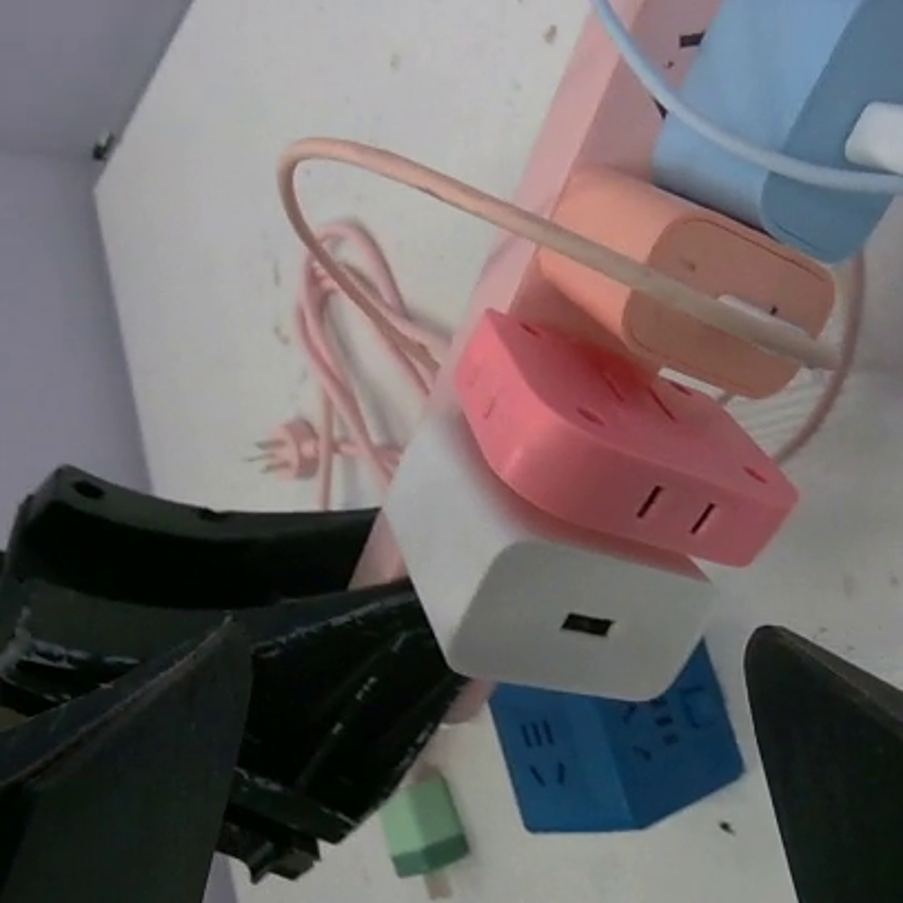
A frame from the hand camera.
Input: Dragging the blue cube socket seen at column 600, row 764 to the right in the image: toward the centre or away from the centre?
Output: Away from the centre
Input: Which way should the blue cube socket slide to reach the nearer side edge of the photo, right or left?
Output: Right
